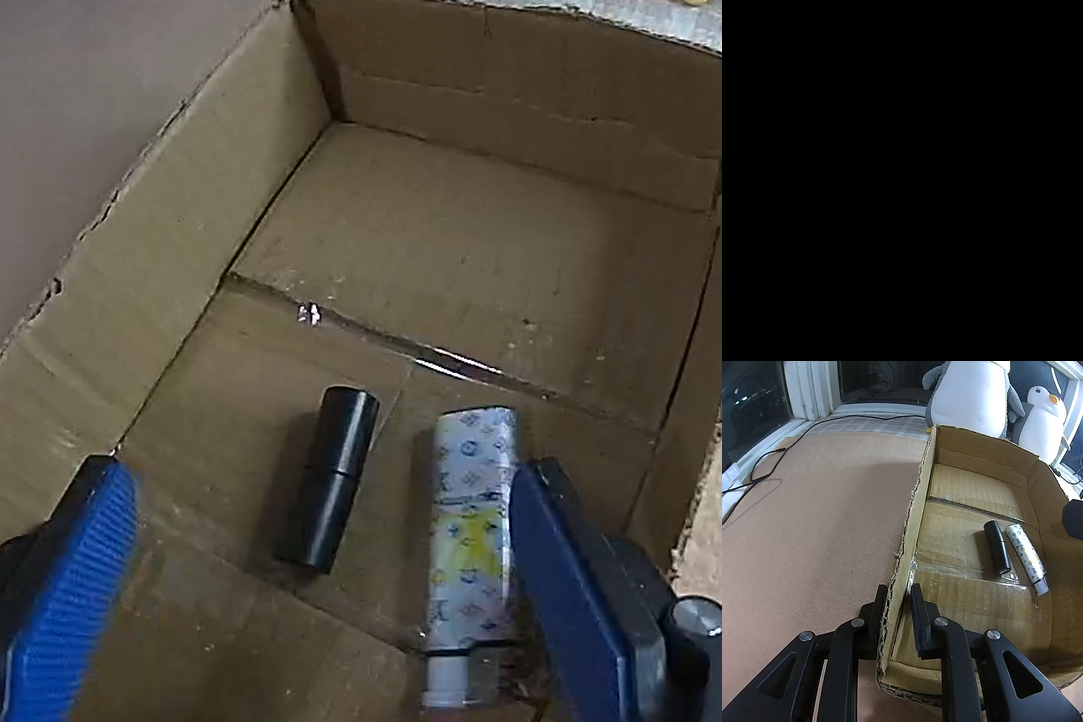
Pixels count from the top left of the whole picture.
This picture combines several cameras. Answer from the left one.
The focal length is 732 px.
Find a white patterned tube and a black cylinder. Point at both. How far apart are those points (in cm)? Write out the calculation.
White patterned tube: pixel (472, 560), depth ≈ 17.4 cm
Black cylinder: pixel (329, 489), depth ≈ 19.3 cm
Gap across the image ≈ 3.9 cm
Depth gap = 19.3 − 17.4 = 1.9 cm
Straight-line distance = √(gap across the image² + depth gap²) = √(3.9² + 1.9²) = 4.3 cm
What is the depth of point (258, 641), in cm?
18.6
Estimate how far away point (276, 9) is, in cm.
24.4
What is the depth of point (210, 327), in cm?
25.1
